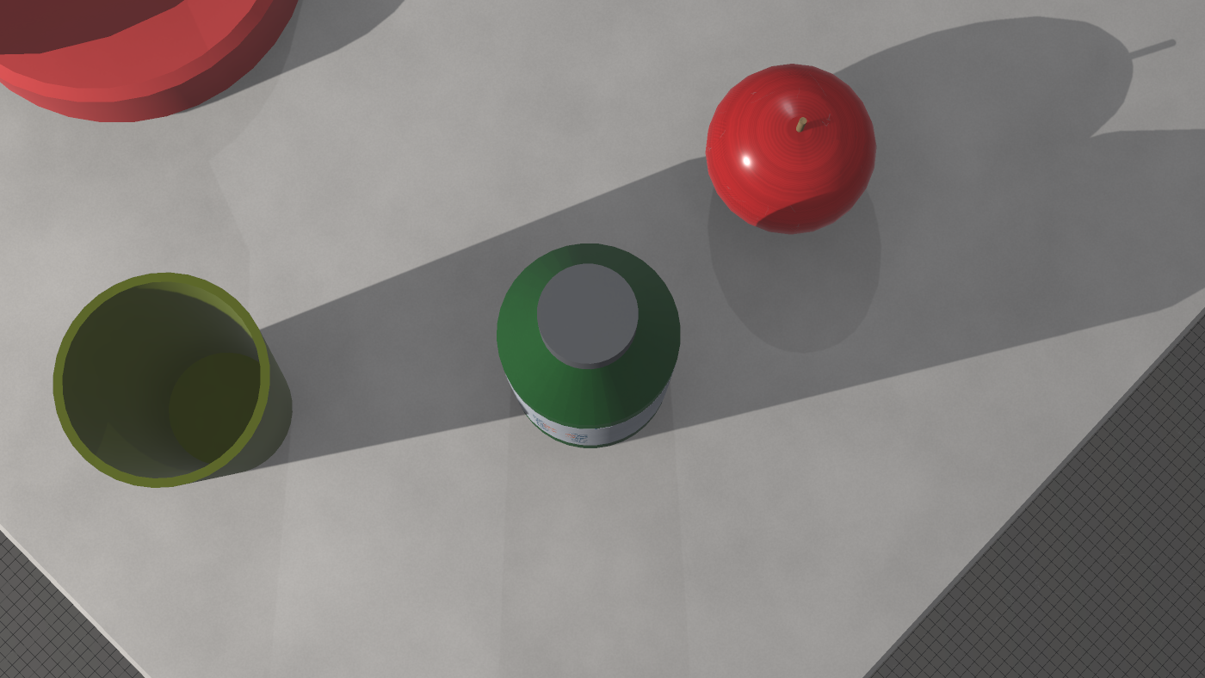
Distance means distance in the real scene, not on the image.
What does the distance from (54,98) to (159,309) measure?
0.345 ft

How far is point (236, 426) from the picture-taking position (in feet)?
2.030

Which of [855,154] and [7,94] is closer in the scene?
[855,154]

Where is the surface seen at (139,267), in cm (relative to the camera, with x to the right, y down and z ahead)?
(-17.4, -2.7, 63.1)

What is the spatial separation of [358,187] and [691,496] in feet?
0.562

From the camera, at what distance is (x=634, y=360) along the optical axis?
516 mm

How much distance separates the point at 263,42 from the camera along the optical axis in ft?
2.066

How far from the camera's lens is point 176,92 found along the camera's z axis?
2.021 ft

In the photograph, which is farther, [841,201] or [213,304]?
[841,201]

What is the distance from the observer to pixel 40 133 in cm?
63.9

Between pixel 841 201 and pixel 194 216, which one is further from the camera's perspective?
pixel 194 216

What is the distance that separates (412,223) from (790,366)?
0.152m

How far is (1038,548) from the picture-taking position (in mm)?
1497

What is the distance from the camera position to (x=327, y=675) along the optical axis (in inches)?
24.00

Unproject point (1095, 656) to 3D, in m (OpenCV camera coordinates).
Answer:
(0.436, 0.281, 1.483)

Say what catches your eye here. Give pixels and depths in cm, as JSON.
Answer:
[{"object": "cup", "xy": [169, 384], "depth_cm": 61.6}]

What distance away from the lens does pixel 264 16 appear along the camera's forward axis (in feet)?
2.017

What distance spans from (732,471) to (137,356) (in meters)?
0.217
